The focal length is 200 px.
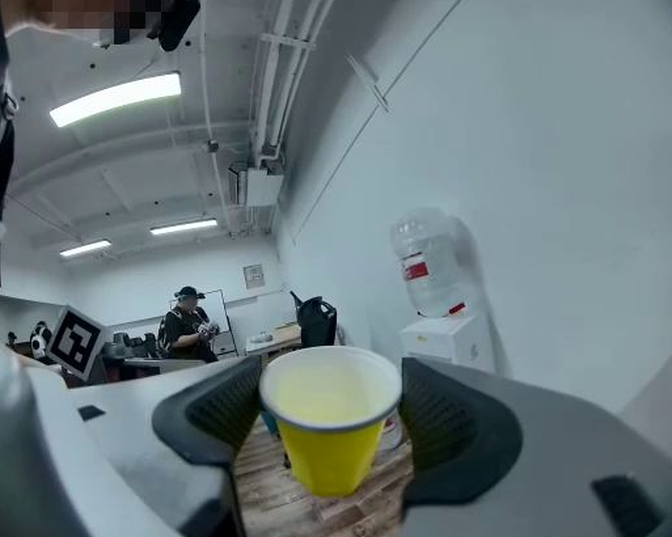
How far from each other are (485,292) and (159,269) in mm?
5512

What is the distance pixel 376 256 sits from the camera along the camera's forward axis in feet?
4.339

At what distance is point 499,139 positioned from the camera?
1.637 ft

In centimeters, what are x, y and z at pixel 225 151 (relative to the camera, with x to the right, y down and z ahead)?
(-149.1, -157.8, 221.0)

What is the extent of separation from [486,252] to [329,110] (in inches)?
62.07

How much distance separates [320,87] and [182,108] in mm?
1536

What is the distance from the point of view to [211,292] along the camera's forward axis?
382.4 cm

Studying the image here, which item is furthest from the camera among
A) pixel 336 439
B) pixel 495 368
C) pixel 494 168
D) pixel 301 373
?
pixel 495 368

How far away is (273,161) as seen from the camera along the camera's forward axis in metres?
2.380

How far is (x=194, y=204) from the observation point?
3108 mm

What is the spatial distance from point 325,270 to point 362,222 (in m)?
0.895

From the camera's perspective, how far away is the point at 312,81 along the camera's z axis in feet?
4.803

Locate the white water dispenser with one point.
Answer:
(447, 332)

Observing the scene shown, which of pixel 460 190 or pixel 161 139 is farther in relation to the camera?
pixel 161 139

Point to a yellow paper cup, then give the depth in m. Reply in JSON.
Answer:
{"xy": [328, 421], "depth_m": 0.071}

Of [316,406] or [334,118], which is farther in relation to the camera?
[334,118]

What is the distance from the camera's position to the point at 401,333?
0.798 meters

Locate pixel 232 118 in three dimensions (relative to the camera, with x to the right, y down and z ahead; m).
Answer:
(-1.227, -1.772, 1.818)

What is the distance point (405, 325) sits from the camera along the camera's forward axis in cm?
120.0
